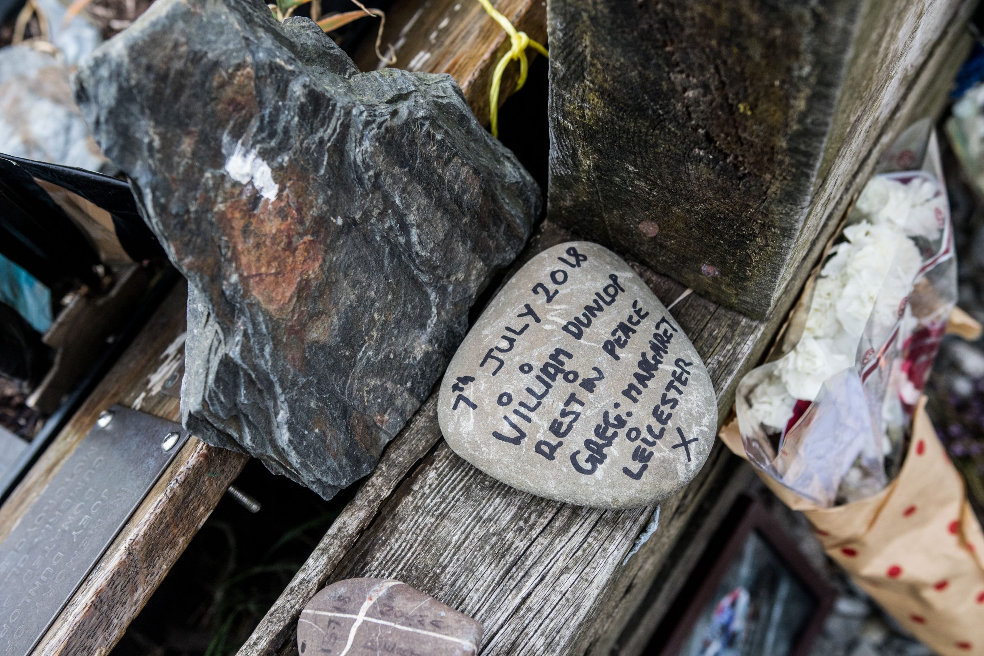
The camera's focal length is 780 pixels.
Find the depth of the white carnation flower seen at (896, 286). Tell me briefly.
Depth: 16.4 in.
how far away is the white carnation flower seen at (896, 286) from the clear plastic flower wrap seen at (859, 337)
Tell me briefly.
1.9 in or so.
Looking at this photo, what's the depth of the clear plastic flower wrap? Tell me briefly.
That's 15.4 in.
